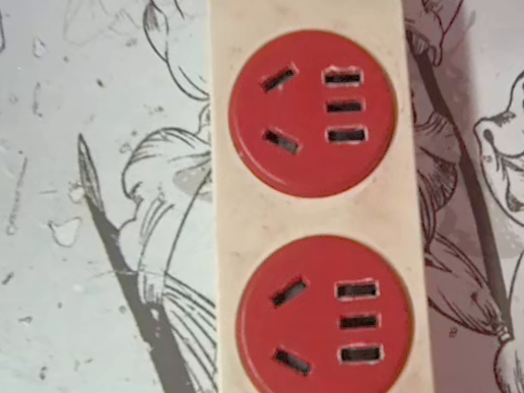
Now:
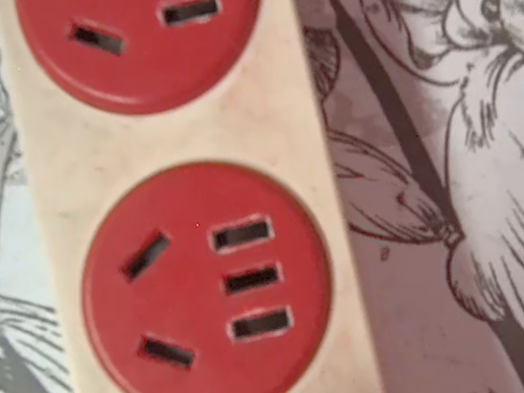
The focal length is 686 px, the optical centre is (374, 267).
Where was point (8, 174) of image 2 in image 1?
[201, 191]
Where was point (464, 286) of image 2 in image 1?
[504, 374]
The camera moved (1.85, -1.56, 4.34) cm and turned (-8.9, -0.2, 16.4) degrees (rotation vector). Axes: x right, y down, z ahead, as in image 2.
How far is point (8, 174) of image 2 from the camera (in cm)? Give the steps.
Same point in image 1: (201, 191)
Lens distortion: small, but non-square pixels can throw off triangulation
Depth ≈ 13.2 cm
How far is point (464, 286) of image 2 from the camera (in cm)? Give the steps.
Same point in image 1: (504, 374)
Lens distortion: small, but non-square pixels can throw off triangulation
Depth ≈ 13.3 cm
